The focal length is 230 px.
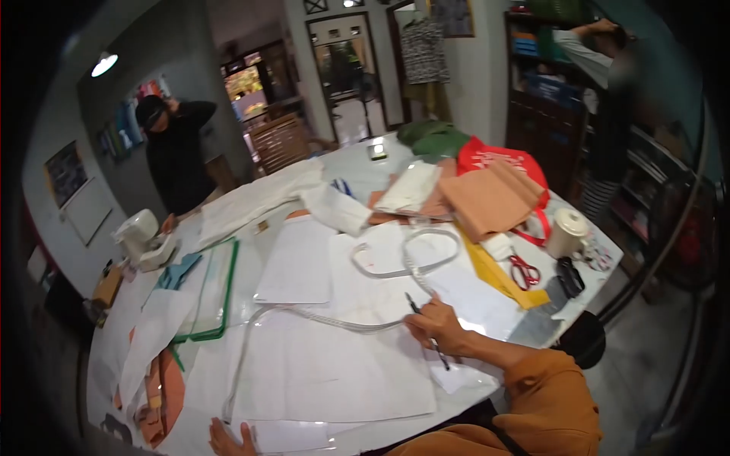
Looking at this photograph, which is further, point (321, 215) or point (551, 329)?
point (321, 215)

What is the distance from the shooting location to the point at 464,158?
0.760 metres

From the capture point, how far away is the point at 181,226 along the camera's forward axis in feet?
3.045

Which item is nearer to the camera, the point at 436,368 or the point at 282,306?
the point at 436,368

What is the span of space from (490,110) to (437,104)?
1.624 ft

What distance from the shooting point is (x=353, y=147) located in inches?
45.08

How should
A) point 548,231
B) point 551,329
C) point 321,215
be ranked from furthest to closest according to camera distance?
point 321,215
point 548,231
point 551,329

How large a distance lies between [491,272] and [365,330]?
1.032 ft

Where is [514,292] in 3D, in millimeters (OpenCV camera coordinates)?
(312, 124, 440)

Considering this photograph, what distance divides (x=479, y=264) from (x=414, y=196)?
28.0 cm

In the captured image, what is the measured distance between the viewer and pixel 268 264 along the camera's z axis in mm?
632

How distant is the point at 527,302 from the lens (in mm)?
416

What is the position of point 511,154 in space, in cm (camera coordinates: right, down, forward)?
(54.5, -32.4, 76.7)

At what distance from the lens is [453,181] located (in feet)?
2.257

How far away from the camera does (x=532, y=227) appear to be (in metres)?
0.557

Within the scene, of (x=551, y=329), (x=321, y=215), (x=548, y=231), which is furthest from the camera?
(x=321, y=215)

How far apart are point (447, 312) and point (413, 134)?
86.1 centimetres

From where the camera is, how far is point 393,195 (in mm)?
695

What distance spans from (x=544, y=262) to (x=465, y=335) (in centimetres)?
30.8

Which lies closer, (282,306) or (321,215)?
(282,306)

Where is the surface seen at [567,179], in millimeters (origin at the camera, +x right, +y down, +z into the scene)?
(1629, -483, 1415)

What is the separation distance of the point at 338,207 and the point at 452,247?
0.331 meters

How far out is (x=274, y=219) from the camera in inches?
31.28
